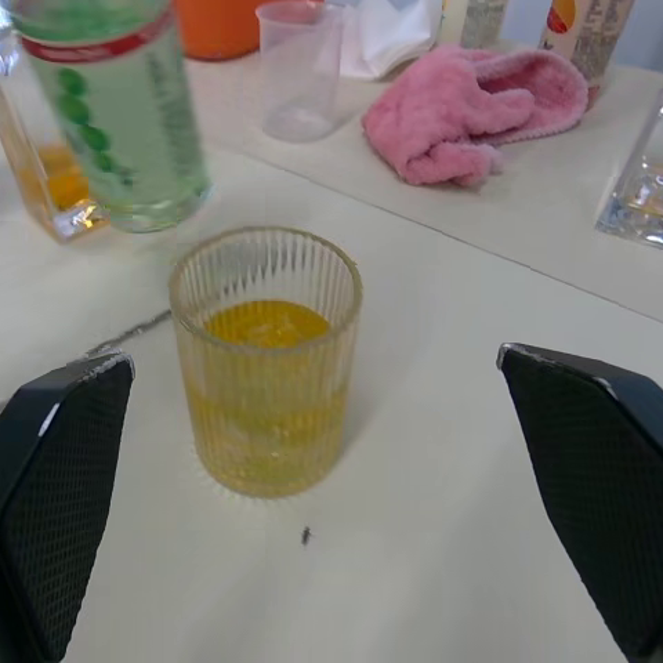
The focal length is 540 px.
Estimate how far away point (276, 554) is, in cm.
21.9
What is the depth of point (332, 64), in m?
0.437
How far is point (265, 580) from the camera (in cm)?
21.1
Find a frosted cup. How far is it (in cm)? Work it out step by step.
Pixel: (300, 33)
Endpoints: (261, 71), (339, 71)
Apparent span = 339 - 261 = 78 px
Physical span ≈ 6.4 cm
Depth = focal length * physical span / apparent span = 540 * 6.4 / 78 = 44.3 cm
